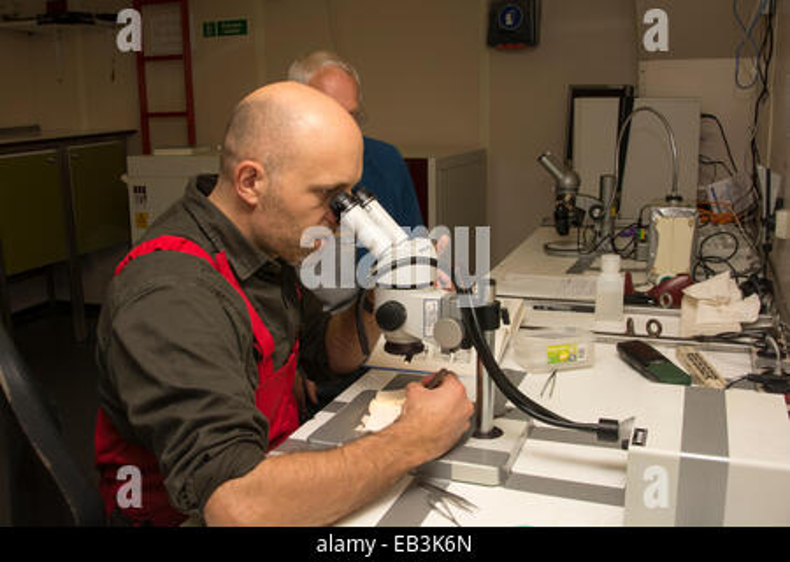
<question>Tell which is farther away: the tweezers seen at (446, 496) or pixel (339, 283).</question>
<answer>pixel (339, 283)</answer>
<question>What's the length of the vector from the microscope stand seen at (481, 455) to the bald man seen at (246, 339)? Measure in m.</question>
<answer>around 0.41 meters</answer>
<question>Depth reading at the bald man seen at (246, 339)? Measure in m.</question>
<answer>around 1.77 meters</answer>
<question>What's the depth of the dark grey work shirt seen at (199, 348) in this frame? Measure in m.</question>
<answer>around 1.62 meters</answer>
<question>Can you tell how far the microscope stand seen at (481, 455) is from the camera? Measure in m.</question>
<answer>around 1.72 meters</answer>
<question>Is pixel (195, 315) nearer than 0.9 meters to the camera or not? Answer yes or no.</question>
<answer>no</answer>
<question>Between the tweezers seen at (446, 496) and the dark grey work shirt seen at (199, 348), how far is it? Measure in m.</question>
<answer>around 0.42 meters</answer>
<question>is pixel (529, 352) more distant from the lens than the black cable seen at (515, 390)
Answer yes or no.</question>
<answer>yes</answer>
